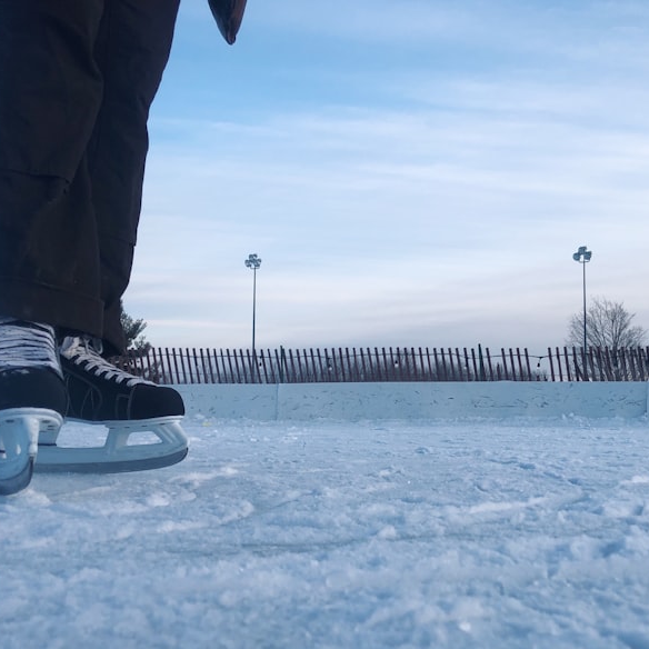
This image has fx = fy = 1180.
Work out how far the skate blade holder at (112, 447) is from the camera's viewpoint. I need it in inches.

roughly 55.8 in

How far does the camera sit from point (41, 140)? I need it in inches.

roughly 47.9 in

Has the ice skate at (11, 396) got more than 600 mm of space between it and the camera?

yes

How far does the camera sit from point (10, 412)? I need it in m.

roughly 1.142 m

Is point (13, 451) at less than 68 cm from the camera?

no

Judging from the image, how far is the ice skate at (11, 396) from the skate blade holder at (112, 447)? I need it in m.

roughly 0.284 m

